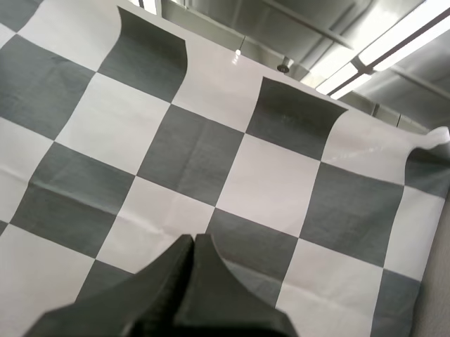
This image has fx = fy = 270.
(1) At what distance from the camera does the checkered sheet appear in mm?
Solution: 512
